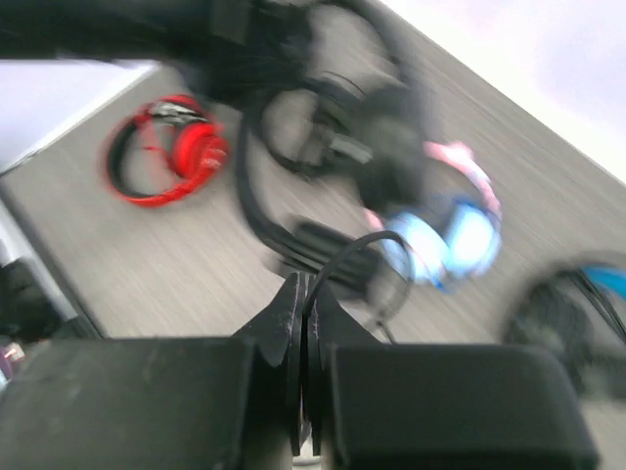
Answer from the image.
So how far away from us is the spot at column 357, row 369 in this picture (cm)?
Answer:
Looks like 3.3 centimeters.
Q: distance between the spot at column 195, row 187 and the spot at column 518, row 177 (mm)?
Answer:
Somewhere around 488 millimeters.
